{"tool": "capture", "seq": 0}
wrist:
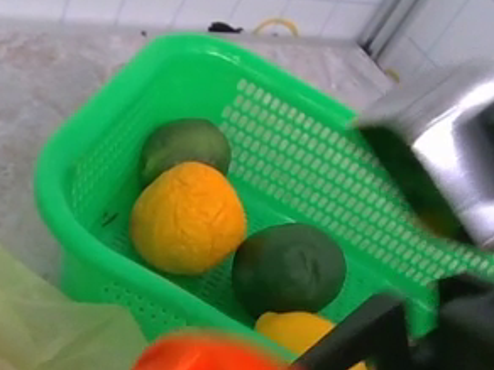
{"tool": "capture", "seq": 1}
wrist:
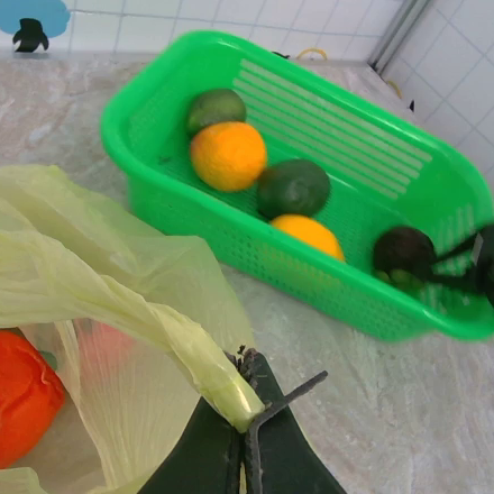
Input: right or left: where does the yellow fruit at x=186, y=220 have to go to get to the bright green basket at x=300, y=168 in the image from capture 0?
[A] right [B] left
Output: [A]
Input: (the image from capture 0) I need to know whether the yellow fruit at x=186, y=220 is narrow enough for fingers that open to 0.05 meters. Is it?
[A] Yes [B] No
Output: [B]
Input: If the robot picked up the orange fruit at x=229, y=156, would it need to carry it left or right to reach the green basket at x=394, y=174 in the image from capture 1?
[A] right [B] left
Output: [A]
